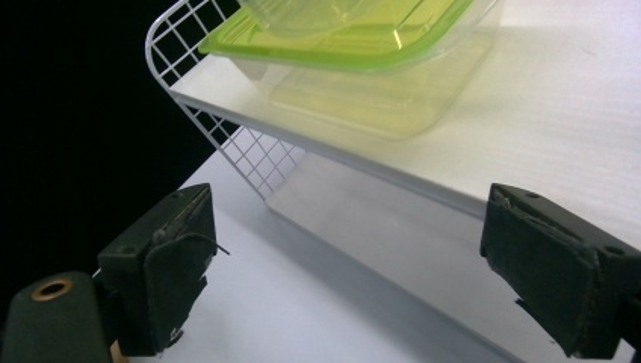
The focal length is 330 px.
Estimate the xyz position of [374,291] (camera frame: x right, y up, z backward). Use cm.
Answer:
(5.4, -10.7, -32.4)

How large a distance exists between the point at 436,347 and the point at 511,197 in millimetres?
238

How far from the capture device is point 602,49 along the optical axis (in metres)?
0.14

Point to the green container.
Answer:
[363,52]

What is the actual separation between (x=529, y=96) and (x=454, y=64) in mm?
36

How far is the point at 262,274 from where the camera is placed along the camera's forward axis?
1.281 ft

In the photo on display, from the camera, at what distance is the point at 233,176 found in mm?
525

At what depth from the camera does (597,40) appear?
14.4cm

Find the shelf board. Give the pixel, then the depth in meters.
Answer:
[545, 106], 0.134 meters

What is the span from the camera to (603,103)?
4.90 inches

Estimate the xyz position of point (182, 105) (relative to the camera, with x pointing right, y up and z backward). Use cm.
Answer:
(-13.6, 7.7, -32.5)

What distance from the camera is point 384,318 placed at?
30.4 centimetres

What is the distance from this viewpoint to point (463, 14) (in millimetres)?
112

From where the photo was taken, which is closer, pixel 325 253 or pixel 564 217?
pixel 564 217

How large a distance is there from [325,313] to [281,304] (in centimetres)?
5.4

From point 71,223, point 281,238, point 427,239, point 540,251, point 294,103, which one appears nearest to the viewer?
point 540,251

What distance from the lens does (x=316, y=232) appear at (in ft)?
1.23

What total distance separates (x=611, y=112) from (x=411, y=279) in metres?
0.21

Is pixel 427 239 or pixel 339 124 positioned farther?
pixel 427 239
